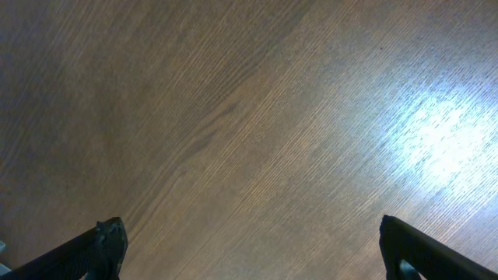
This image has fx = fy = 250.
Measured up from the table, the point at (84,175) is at 0 centimetres.
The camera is 27 centimetres above the table.
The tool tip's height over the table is 19 centimetres.
